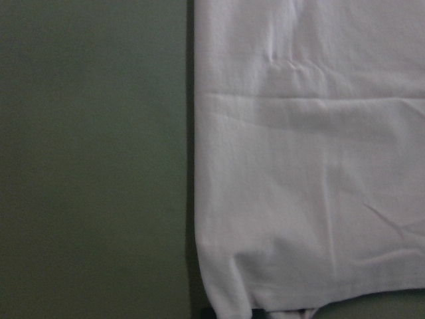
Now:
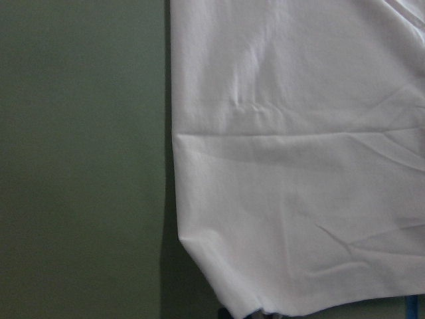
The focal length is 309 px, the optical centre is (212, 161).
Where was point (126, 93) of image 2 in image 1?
[141, 42]
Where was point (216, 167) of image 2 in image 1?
[246, 133]
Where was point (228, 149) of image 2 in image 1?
[260, 112]
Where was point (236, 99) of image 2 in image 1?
[270, 54]
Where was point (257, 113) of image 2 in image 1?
[295, 71]
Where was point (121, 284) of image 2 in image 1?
[134, 268]
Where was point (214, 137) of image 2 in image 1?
[244, 98]
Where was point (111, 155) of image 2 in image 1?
[123, 114]
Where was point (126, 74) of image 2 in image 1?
[142, 20]
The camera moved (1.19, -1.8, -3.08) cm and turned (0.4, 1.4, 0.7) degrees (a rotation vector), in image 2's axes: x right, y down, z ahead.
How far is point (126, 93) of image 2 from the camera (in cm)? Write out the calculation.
Same point in image 1: (141, 42)
Lens distortion: small
Without the rotation = (141, 42) rotated by (-0.4, -1.4, -0.7) degrees = (132, 45)
Parallax in y = 45 - 93 = -48 px
Pixels from centre = 45 - 161 = -116 px
Depth = (focal length * move down - pixels from centre * move ahead) / parallax = (309 * (-1.8) - (-116) * (-3.08)) / (-48) = (-556.2 - 357.28) / (-48) = -913.48 / (-48) = 19.0 cm
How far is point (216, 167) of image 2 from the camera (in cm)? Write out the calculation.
Same point in image 1: (246, 133)
Lens distortion: small
Without the rotation = (246, 133) rotated by (-0.4, -1.4, -0.7) degrees = (238, 135)
Parallax in y = 135 - 167 = -32 px
Pixels from centre = 135 - 161 = -26 px
Depth = (focal length * move down - pixels from centre * move ahead) / parallax = (309 * (-1.8) - (-26) * (-3.08)) / (-32) = (-556.2 - 80.08) / (-32) = -636.28 / (-32) = 19.9 cm
